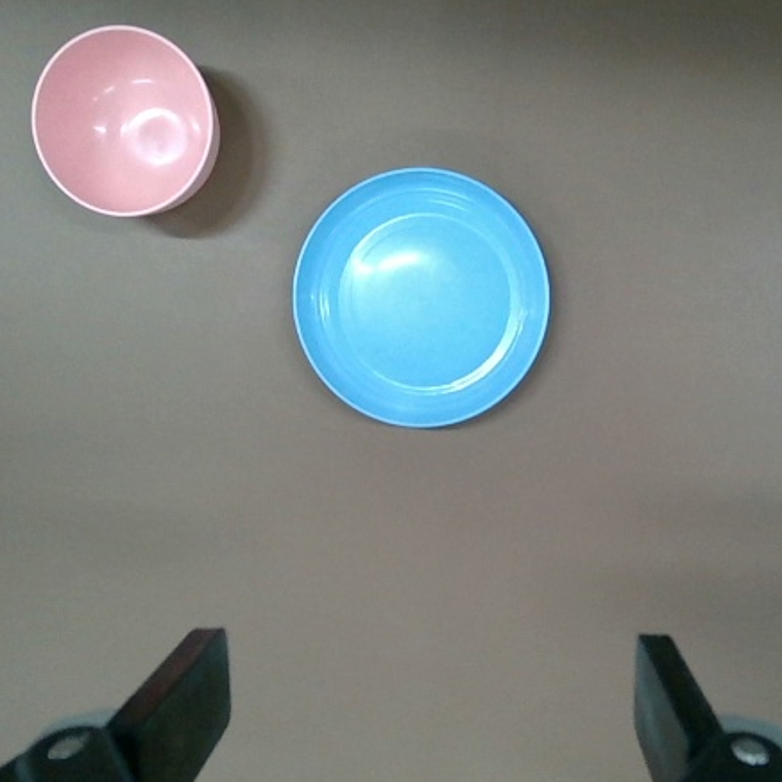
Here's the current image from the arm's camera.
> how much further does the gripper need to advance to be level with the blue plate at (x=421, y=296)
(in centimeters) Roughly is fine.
Close to 40 centimeters.
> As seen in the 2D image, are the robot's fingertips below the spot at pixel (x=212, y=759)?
No.
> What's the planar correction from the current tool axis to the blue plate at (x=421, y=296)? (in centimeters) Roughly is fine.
To line the gripper up with the blue plate at (x=421, y=296) in its own frame, it should move 4 centimeters left and 10 centimeters up.
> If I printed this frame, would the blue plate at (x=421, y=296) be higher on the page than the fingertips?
Yes.
